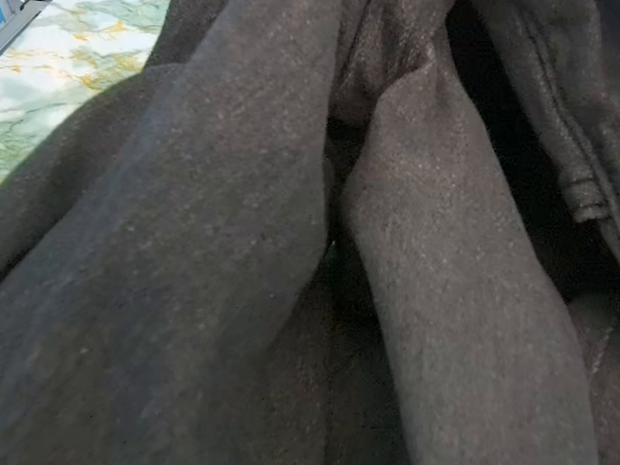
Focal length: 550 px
the spot at pixel (420, 308) range from camera	4.1 inches
farther target (the spot at pixel (348, 174), the spot at pixel (223, 115))	the spot at pixel (348, 174)
distance from camera to the spot at pixel (548, 345)	4.3 inches
depth reading for the spot at pixel (608, 95)	4.8 inches
the spot at pixel (443, 255) observed depth	4.3 inches
Euclidean the spot at pixel (420, 308)–the spot at pixel (348, 174)	1.4 inches
